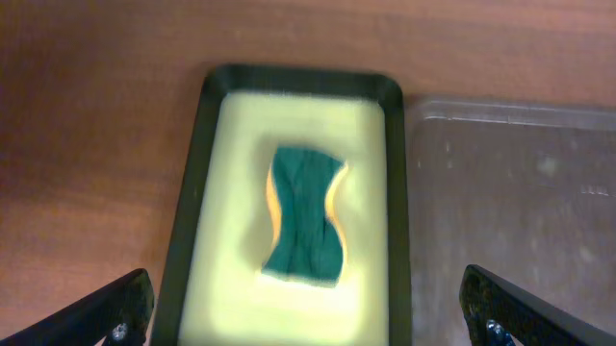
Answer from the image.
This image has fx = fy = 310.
What's the as-the-crow-flies distance from the spot at pixel (161,111) to the spot at pixel (46,289), in cm?
Answer: 18.9
What's the as-the-crow-flies distance from the spot at pixel (483,236) to the spot at pixel (218,237), in cm?
Answer: 24.3
What's the as-the-crow-flies distance from the spot at pixel (450,171) to the spot at pixel (38,119), in cm?
Answer: 42.4
How far does the spot at pixel (38,119) lie from the point of view of this shot, in cm?
Answer: 32.0
Give me the range from the camera to the spot at pixel (562,208). [cm]
Answer: 29.8
How far back from the lens is the spot at pixel (161,111), in cm?
Answer: 32.5
